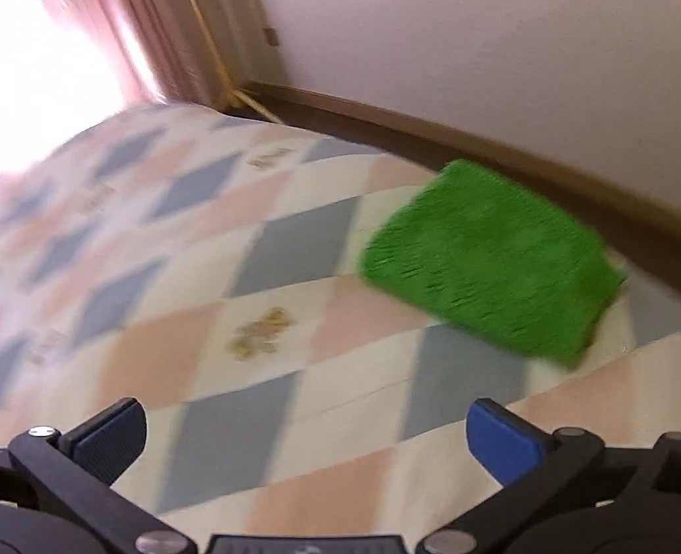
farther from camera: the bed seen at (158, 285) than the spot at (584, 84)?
No

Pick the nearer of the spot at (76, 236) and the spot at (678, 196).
The spot at (76, 236)

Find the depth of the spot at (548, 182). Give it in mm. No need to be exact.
1512 millimeters

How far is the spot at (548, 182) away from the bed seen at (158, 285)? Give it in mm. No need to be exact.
1310 millimeters

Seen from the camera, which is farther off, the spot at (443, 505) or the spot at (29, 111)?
The spot at (29, 111)

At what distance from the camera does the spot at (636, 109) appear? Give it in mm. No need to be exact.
1133 millimeters

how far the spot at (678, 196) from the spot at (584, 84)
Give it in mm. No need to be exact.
432 millimeters

